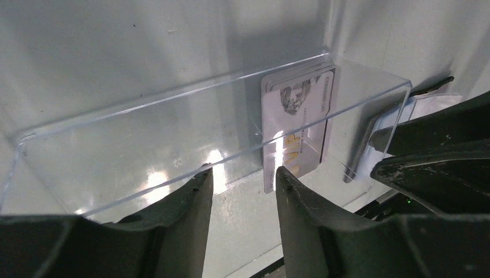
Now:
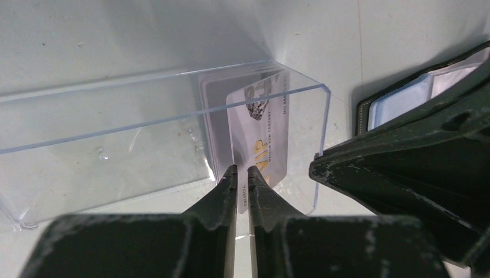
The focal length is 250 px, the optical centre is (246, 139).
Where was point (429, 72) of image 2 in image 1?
[415, 96]
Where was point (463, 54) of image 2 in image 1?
[436, 84]
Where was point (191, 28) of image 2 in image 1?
[272, 33]
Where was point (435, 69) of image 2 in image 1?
[419, 94]
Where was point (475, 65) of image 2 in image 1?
[444, 94]
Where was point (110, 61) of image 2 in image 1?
[193, 54]
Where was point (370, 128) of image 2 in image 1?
[371, 139]
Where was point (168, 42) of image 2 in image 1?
[250, 43]
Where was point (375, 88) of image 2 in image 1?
[380, 105]
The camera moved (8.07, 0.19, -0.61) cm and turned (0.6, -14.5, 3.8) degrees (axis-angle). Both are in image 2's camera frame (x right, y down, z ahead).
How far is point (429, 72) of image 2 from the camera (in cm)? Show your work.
Match in image 1: (415, 96)
Lens distortion: small
With the camera's turn undone = (415, 96) rotated by (-0.6, 14.5, -3.8) degrees = (524, 72)
Parallax in x = 524 − 429 = 95 px
Pixels from centre = 524 − 246 = 278 px
Depth = (focal length × move right − pixels from centre × move ahead) ÷ parallax = (250 × 8.07 − 278 × (-0.61)) ÷ 95 = (2017.5 − (-169.58)) ÷ 95 = 2187.08 ÷ 95 = 23.0 cm
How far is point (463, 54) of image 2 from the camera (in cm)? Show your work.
Match in image 1: (436, 84)
Lens distortion: small
With the camera's turn undone = (436, 84) rotated by (-0.6, 14.5, -3.8) degrees = (556, 53)
Parallax in x = 556 − 463 = 93 px
Pixels from centre = 556 − 246 = 310 px
Depth = (focal length × move right − pixels from centre × move ahead) ÷ parallax = (250 × 8.07 − 310 × (-0.61)) ÷ 93 = (2017.5 − (-189.1)) ÷ 93 = 2206.6 ÷ 93 = 23.7 cm
